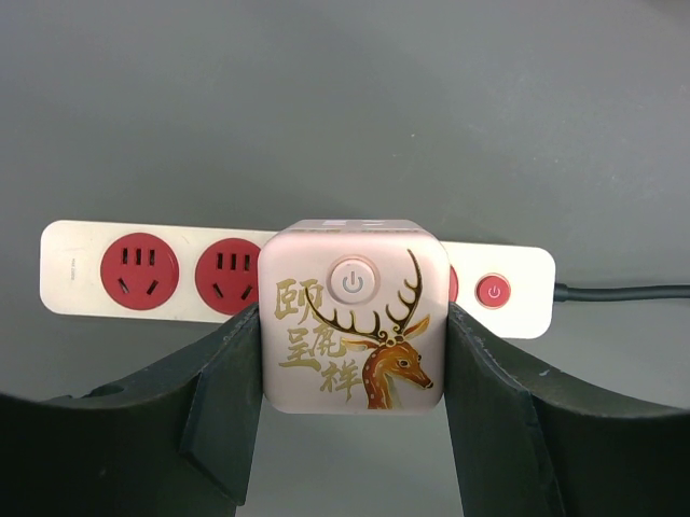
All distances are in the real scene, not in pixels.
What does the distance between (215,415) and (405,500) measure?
7.35 inches

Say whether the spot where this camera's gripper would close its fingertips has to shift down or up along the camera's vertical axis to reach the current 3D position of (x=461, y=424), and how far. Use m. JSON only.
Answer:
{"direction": "down", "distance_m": 0.026}

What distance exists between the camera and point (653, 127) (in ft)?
0.75

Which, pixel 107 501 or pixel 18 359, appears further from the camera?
pixel 18 359

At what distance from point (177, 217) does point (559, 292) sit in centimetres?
20.5

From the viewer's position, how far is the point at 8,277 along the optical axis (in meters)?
0.22

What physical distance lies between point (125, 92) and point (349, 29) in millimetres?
122

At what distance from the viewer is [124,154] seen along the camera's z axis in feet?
0.72

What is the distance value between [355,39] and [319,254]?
15.5 cm

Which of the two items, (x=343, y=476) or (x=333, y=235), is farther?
(x=343, y=476)

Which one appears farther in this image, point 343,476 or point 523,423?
point 343,476

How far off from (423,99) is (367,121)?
1.27 inches

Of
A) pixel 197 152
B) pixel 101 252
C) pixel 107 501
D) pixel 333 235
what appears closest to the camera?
pixel 107 501

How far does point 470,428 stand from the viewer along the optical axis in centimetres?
10.7

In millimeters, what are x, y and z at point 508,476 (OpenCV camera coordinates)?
(31, 42, 81)

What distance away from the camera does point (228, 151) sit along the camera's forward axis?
0.22m

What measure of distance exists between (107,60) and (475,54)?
7.65 inches

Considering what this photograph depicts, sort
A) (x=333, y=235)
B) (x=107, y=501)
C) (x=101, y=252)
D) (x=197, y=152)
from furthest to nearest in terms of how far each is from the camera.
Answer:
(x=197, y=152) > (x=101, y=252) > (x=333, y=235) > (x=107, y=501)

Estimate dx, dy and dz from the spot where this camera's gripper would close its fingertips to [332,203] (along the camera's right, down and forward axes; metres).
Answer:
(-0.010, -0.049, 0.076)

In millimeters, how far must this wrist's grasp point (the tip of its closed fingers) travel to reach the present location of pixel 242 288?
74

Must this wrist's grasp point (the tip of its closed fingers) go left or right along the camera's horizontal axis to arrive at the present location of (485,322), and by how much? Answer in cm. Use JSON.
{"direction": "right", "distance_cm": 6.4}

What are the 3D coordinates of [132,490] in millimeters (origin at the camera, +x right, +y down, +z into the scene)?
(-33, 35, 63)

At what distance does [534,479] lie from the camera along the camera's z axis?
0.227 ft

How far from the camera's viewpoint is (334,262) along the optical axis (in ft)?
0.39

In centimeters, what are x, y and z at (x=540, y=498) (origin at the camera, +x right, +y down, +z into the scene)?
(3.2, 4.0, 6.9)

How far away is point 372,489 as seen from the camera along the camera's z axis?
0.23 meters

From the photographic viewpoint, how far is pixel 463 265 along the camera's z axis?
202 millimetres
